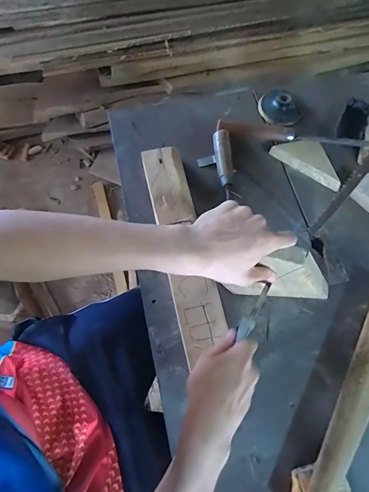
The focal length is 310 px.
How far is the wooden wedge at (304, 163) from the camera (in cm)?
60.8
